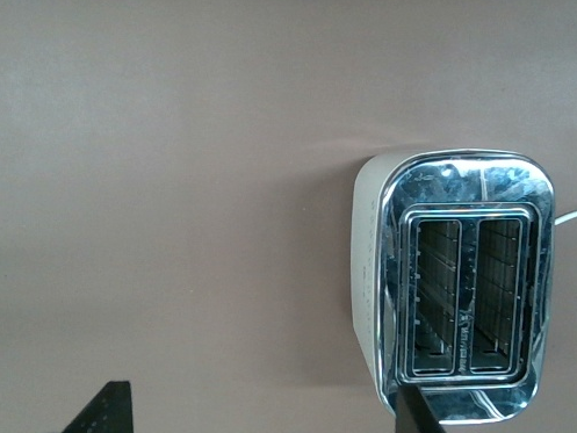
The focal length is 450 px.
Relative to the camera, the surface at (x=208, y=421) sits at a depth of 59.3 cm.
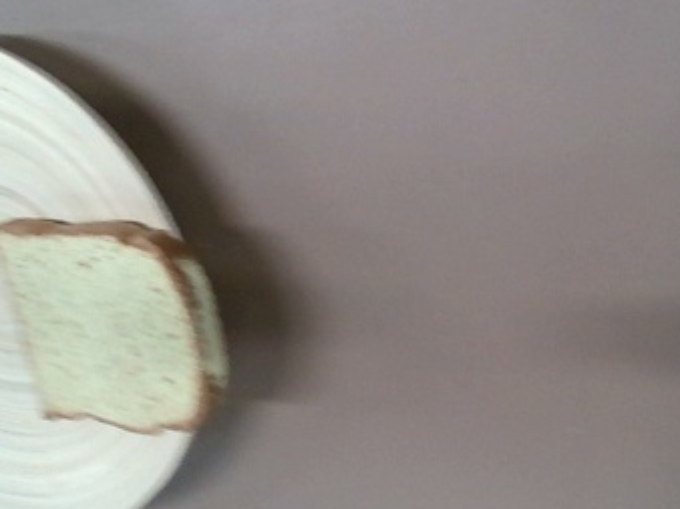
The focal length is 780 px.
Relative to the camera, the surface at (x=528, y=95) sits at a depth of 34.5 cm.
